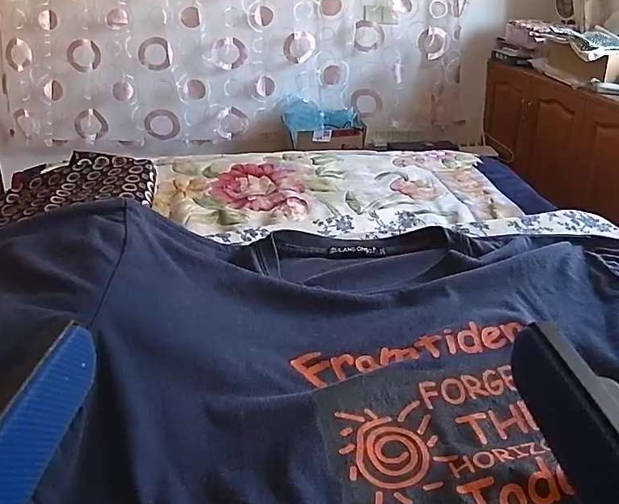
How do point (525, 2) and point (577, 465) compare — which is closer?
point (577, 465)

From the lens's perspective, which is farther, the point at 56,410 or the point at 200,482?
the point at 200,482

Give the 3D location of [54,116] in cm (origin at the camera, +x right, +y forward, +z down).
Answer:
(-114.5, 196.3, -57.5)

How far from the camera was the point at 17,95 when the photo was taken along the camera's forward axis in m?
1.88

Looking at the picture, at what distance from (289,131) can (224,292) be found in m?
1.75

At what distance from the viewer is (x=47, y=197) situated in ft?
1.45

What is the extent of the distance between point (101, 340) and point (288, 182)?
1099 millimetres

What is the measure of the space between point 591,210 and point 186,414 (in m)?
1.80

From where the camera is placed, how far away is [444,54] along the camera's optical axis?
2.15 meters

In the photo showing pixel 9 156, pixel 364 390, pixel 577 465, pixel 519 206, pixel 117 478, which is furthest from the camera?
pixel 9 156

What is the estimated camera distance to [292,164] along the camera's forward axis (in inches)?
59.16

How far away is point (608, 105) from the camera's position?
1.50 meters

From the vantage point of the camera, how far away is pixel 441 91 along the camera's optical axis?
7.332 feet

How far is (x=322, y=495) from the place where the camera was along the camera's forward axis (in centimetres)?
27.2

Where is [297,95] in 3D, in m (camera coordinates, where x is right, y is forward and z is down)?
(-0.054, 2.146, -0.695)

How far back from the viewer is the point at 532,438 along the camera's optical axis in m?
0.30

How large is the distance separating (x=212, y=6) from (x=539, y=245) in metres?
1.82

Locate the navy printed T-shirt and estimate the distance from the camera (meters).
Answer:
(229,421), 0.317 meters
